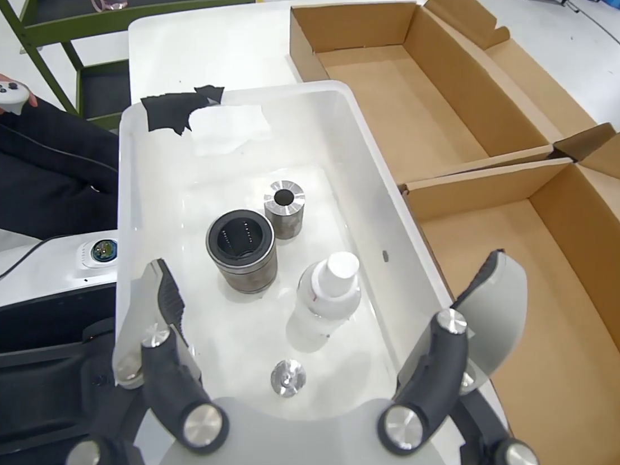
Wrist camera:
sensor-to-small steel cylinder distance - 239mm.
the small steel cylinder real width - 35mm.
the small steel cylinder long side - 60mm.
